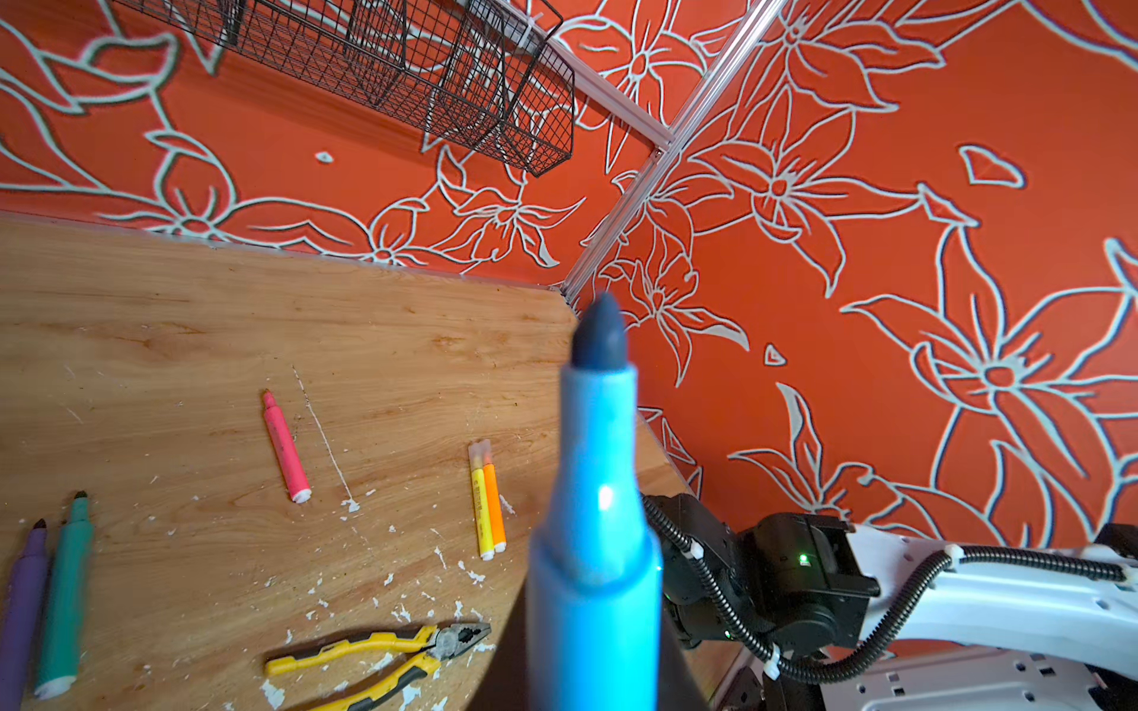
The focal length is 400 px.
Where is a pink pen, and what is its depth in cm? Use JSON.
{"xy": [274, 418], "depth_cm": 40.1}
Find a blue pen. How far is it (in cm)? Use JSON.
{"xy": [594, 546], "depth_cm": 5.5}
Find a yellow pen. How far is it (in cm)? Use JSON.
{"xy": [483, 529], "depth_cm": 45.2}
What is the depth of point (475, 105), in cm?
56.4
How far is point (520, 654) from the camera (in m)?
0.06
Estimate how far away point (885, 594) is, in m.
0.28
